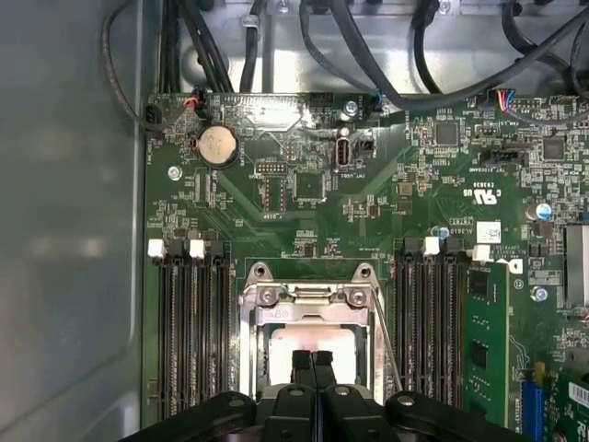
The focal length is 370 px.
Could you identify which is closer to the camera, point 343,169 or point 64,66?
point 64,66

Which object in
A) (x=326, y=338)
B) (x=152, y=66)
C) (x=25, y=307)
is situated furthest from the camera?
(x=152, y=66)

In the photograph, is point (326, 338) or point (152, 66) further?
point (152, 66)

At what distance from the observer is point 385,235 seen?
0.194 m

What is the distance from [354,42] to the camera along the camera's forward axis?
0.476ft

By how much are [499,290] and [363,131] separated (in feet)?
0.336

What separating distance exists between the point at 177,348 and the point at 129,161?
0.328ft

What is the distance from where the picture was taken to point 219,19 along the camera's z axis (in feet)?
0.709

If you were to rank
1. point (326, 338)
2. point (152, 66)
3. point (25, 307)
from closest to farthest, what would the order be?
point (25, 307), point (326, 338), point (152, 66)

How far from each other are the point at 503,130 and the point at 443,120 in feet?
0.109

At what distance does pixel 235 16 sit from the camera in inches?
8.49

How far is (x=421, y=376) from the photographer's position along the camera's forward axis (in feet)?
0.621

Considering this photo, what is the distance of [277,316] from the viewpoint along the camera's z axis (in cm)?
18.6

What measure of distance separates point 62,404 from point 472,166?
21.5cm

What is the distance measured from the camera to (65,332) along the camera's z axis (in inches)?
5.27

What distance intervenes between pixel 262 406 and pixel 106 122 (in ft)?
0.440

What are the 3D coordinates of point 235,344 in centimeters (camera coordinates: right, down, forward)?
(-3.0, 6.3, 19.2)

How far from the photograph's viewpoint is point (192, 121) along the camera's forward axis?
0.197m

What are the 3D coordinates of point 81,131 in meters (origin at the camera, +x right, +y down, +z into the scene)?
(-0.082, -0.037, 0.141)

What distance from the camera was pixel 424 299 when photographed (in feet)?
0.623

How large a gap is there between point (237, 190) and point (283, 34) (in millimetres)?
97

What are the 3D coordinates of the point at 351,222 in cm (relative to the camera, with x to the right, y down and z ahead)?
(3.1, -0.1, 19.4)

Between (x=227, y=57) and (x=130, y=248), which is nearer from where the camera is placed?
(x=130, y=248)
